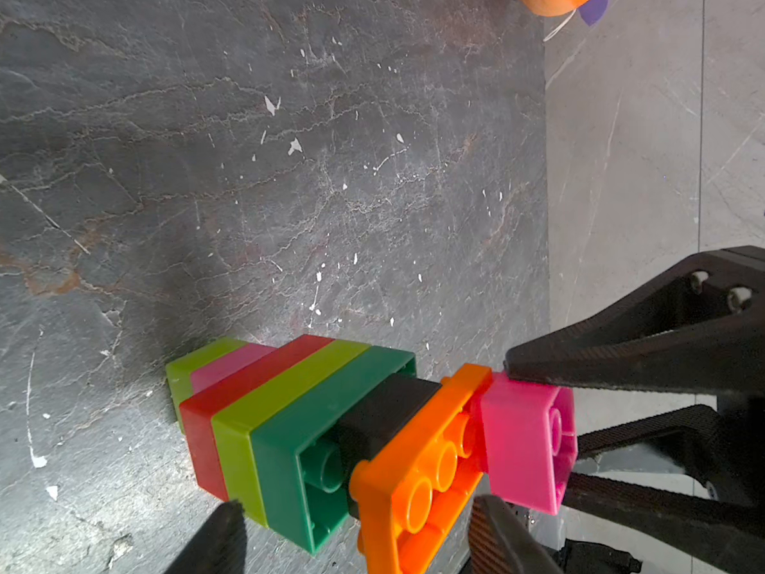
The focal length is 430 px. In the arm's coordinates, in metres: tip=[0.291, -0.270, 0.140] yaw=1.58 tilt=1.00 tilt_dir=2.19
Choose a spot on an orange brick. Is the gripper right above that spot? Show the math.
Orange brick: at (419, 497)
Spot straight below the gripper: (354, 526)
Error right in the image ≈ 0.011 m
Error up in the image ≈ 0.005 m
Image right, in the arm's axes = (cos(yaw), sin(yaw)) = (cos(1.58), sin(1.58)) = (-0.009, 1.000)
Image up, in the arm's axes = (-sin(yaw), cos(yaw)) = (-1.000, -0.009)
Move = error right * image right + error up * image up = 0.011 * (-0.009, 1.000) + 0.005 * (-1.000, -0.009) = (-0.005, 0.011) m
Goal = tip + move = (0.291, -0.270) + (-0.005, 0.011) = (0.286, -0.259) m
Length of the move = sqrt((-0.005)^2 + 0.011^2) = 0.012 m
Lined up (within 0.02 m)? 0.012 < 0.02, so yes
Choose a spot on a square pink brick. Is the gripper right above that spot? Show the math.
Square pink brick: at (528, 444)
Spot straight below the gripper: (354, 526)
Error right in the image ≈ 0.050 m
Error up in the image ≈ 0.010 m
Image right, in the arm's axes = (cos(yaw), sin(yaw)) = (cos(1.58), sin(1.58)) = (-0.009, 1.000)
Image up, in the arm's axes = (-sin(yaw), cos(yaw)) = (-1.000, -0.009)
Move = error right * image right + error up * image up = 0.050 * (-0.009, 1.000) + 0.010 * (-1.000, -0.009) = (-0.010, 0.050) m
Goal = tip + move = (0.291, -0.270) + (-0.010, 0.050) = (0.281, -0.220) m
Length of the move = sqrt((-0.010)^2 + 0.050^2) = 0.051 m
Lined up (within 0.02 m)? 0.051 >= 0.02, so no
